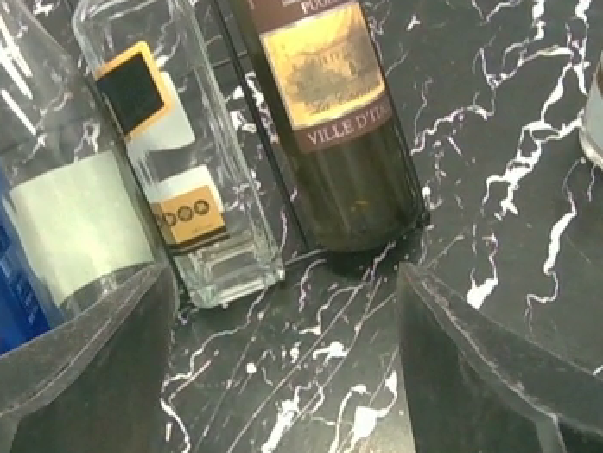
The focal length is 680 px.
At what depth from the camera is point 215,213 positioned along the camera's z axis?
404mm

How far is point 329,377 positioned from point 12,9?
290 millimetres

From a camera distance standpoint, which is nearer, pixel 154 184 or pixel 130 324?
pixel 130 324

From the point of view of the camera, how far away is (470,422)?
91 millimetres

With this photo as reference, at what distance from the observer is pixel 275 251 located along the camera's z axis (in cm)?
42.6

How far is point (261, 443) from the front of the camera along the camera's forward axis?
0.422 metres

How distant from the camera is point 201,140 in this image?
0.391 m

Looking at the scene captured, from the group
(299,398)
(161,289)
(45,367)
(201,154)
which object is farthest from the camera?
(299,398)

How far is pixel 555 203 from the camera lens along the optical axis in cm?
46.7

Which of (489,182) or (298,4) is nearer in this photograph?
(298,4)

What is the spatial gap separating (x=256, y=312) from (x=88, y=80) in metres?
0.186

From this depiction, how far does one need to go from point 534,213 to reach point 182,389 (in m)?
0.264

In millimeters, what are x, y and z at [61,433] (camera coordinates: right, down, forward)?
(-28, 24, 79)

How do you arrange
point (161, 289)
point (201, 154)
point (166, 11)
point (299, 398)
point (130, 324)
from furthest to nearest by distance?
1. point (299, 398)
2. point (201, 154)
3. point (166, 11)
4. point (161, 289)
5. point (130, 324)

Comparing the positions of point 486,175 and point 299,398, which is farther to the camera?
point 486,175

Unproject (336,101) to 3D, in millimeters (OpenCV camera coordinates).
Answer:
(20, -72, 389)

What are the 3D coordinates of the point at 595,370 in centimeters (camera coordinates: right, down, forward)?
(17.6, 8.6, 41.3)

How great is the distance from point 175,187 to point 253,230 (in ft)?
0.176

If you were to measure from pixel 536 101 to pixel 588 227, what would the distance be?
109 mm

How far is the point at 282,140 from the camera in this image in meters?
0.418

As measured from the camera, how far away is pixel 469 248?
1.512 feet

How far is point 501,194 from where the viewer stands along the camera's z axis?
1.561 feet

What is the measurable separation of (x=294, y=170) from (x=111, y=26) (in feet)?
0.451
